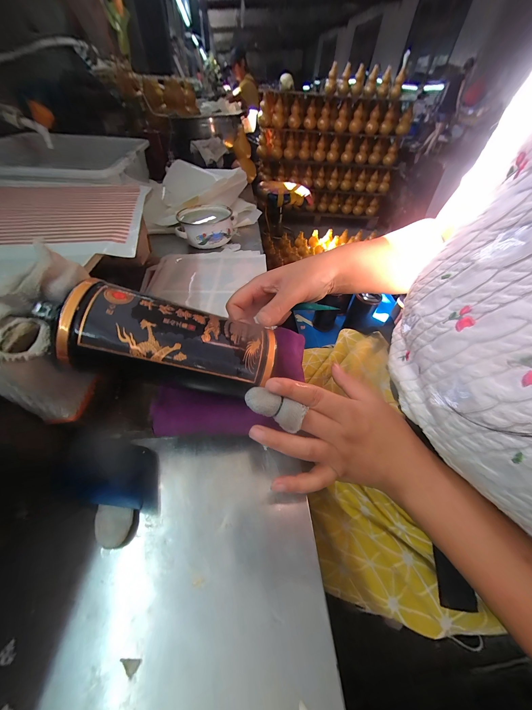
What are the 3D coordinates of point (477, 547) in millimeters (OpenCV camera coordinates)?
(166, 150, 176)

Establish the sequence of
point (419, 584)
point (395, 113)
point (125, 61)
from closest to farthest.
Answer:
point (419, 584) < point (125, 61) < point (395, 113)

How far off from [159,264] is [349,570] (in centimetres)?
62.2

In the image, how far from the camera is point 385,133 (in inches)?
66.81

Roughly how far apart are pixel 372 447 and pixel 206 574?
17.5 centimetres

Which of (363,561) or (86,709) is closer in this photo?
(86,709)

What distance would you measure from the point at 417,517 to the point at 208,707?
0.197m

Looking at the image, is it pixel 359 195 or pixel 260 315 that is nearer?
pixel 260 315

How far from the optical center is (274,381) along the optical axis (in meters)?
0.196

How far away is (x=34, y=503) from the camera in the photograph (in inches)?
8.07

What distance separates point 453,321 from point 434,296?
0.032 meters

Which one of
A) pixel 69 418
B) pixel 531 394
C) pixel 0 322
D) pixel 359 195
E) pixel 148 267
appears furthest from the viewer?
pixel 359 195

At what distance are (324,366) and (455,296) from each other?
24.0cm

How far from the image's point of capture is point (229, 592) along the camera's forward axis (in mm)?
177

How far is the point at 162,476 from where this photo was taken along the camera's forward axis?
0.228m

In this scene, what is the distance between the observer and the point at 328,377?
1.322 ft

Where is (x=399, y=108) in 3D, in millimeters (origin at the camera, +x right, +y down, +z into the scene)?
(993, -1833, 1674)

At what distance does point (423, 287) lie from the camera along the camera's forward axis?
0.696 feet

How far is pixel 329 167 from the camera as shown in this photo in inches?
75.89

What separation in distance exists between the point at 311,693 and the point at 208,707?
0.067 m

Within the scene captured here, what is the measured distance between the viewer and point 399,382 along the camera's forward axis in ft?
0.742

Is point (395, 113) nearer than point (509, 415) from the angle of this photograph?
No

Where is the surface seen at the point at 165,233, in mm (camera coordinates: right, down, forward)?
(-286, -346, 638)
